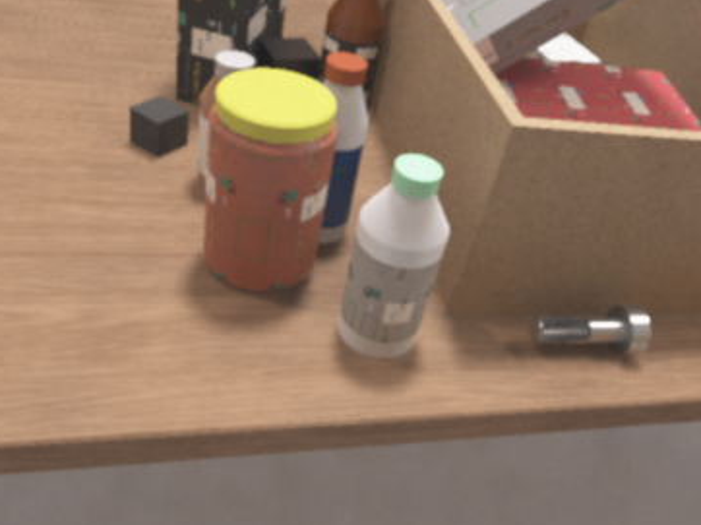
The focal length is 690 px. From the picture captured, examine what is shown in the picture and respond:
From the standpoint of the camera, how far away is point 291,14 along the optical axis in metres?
0.96

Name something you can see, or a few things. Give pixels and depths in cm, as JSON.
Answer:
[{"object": "jar", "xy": [268, 177], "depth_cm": 45.0}, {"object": "bolt", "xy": [612, 330], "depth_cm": 51.2}, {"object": "block", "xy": [159, 126], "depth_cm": 61.4}]

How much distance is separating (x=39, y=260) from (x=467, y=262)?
0.31 meters

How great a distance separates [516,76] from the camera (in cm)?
71.8

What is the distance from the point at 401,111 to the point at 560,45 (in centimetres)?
31.7

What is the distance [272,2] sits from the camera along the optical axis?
76.5 cm

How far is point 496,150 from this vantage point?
1.473 ft

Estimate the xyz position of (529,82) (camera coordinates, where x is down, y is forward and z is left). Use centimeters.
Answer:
(-19.2, 71.5, -19.2)

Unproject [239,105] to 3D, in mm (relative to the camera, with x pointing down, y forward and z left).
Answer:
(-100, 438, 70)

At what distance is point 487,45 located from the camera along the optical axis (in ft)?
2.03

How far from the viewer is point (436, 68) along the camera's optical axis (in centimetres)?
56.5

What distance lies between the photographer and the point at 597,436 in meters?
1.59

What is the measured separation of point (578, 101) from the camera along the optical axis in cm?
70.8
